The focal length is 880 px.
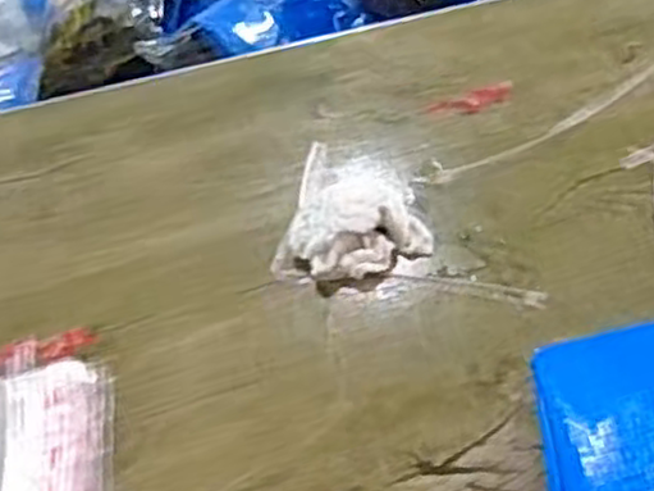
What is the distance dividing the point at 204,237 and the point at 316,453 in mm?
189

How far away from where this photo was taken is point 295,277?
1.946ft

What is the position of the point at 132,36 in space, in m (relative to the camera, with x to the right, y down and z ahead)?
(-0.223, -0.246, 1.062)

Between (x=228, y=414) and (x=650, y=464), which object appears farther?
(x=228, y=414)

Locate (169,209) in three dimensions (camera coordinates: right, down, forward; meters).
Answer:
(-0.110, -0.027, 0.661)

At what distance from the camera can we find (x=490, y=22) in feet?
2.274

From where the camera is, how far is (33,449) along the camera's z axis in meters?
0.550

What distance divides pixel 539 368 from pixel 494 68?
29.6 centimetres

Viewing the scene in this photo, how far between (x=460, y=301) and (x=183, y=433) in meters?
0.181

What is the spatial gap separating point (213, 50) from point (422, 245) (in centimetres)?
52.9

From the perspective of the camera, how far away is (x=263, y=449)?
1.760ft

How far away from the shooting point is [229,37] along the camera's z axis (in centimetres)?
102.1

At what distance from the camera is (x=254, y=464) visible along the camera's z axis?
20.98 inches

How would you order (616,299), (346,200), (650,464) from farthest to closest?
(346,200) → (616,299) → (650,464)

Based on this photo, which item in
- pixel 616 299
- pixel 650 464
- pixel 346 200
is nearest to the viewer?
pixel 650 464

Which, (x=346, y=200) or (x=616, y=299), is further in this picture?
(x=346, y=200)

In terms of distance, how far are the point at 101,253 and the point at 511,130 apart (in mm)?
301

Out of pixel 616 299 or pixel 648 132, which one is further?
pixel 648 132

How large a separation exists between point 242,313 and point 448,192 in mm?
157

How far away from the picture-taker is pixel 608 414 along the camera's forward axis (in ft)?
1.390

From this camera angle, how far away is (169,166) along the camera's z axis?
2.226ft

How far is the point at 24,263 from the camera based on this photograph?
2.133ft

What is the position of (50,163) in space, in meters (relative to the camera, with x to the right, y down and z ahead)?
(-0.202, -0.064, 0.697)
